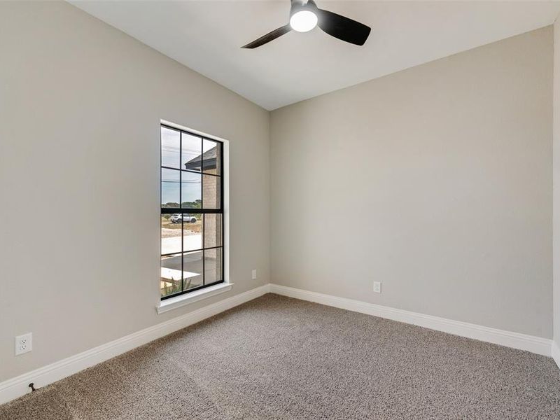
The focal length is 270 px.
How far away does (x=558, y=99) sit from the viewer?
6.61 ft

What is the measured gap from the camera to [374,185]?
2.95 metres

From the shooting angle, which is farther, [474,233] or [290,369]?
[474,233]

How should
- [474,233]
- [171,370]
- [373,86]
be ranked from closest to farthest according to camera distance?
[171,370] < [474,233] < [373,86]

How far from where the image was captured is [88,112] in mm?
1983

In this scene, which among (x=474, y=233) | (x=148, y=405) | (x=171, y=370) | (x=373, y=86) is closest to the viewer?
(x=148, y=405)

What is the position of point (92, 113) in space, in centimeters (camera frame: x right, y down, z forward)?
(-140, -71, 200)

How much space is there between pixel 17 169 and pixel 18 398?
139 centimetres

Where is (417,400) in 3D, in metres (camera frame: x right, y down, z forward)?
(0.83, 1.15, 1.63)

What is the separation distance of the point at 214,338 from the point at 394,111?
2846mm

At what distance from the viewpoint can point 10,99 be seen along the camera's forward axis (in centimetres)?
164

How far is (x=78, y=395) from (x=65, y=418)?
0.19 m

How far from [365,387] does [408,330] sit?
1067mm

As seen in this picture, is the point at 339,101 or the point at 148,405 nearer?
the point at 148,405

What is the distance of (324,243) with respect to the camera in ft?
10.9

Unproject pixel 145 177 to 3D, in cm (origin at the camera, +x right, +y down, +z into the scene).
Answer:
(-117, -28, 234)

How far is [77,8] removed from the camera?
75.6 inches

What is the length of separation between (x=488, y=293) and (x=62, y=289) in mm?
3349

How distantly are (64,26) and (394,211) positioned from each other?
3.12 meters

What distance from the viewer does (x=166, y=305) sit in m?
2.46

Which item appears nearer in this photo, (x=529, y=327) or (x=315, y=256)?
(x=529, y=327)

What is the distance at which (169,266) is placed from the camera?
2.64 m

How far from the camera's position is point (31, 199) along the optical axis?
171cm
